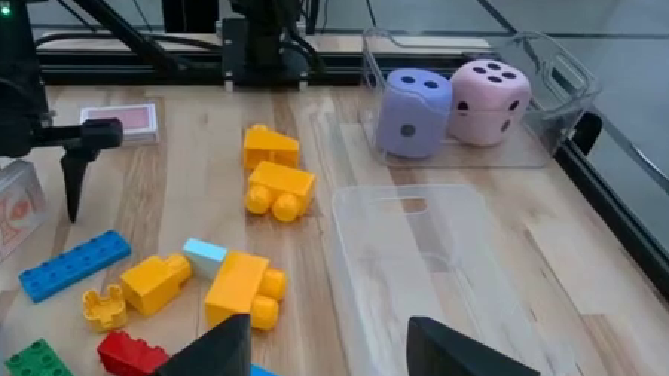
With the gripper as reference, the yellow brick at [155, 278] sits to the left.
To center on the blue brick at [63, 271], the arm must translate left.
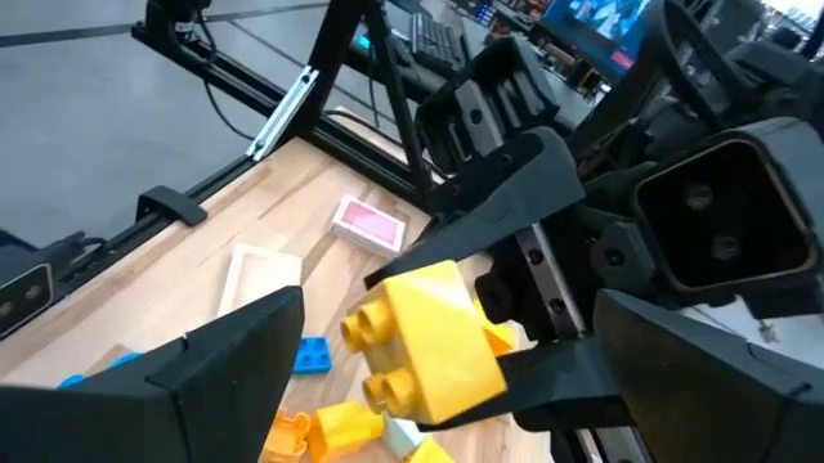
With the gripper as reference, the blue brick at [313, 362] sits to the left.
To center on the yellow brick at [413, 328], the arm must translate left.
